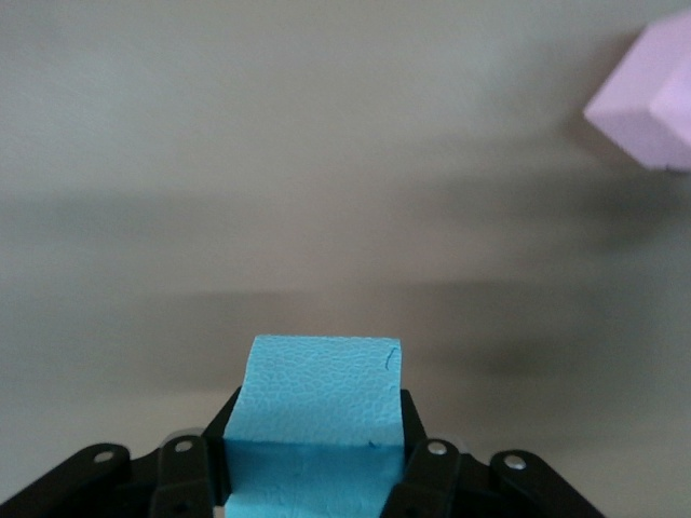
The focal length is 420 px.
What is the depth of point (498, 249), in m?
0.290
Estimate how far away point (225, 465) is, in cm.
12.5
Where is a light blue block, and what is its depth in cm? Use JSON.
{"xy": [315, 426], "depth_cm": 12.3}
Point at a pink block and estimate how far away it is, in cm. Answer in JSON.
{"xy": [639, 108], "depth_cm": 21.8}
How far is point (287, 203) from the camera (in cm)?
27.9
